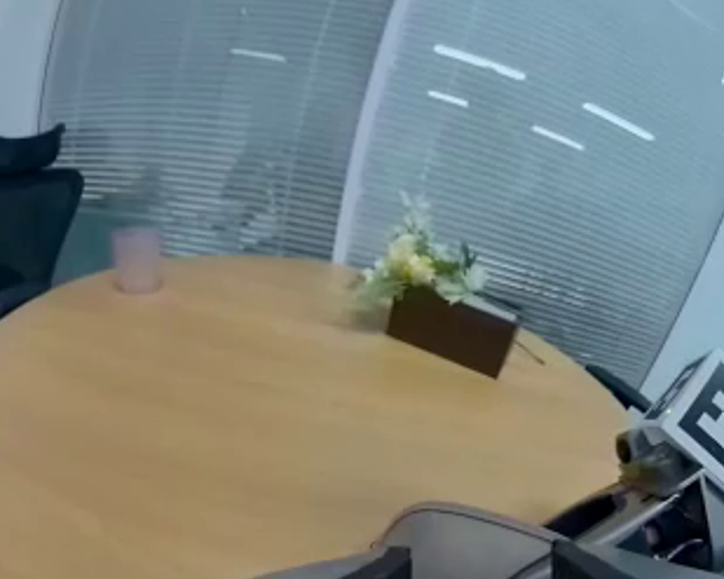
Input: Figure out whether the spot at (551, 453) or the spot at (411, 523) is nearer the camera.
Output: the spot at (411, 523)
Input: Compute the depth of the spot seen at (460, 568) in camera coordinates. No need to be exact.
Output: approx. 15 cm
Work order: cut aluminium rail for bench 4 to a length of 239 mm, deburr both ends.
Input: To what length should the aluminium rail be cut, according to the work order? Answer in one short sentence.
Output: The rail should be cut to 239 mm.
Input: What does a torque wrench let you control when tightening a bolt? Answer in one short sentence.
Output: It lets you control how much turning force is applied to the bolt.
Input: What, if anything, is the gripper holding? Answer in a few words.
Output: Nothing, it is empty.
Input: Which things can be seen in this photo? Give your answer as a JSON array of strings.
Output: ["wooden table", "pink cup", "pale flowers", "dark brown box-shaped object", "black office chair", "window blinds", "black and white marker"]
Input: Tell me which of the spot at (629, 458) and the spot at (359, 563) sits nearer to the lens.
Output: the spot at (359, 563)
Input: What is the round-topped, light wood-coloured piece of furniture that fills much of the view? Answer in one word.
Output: Table
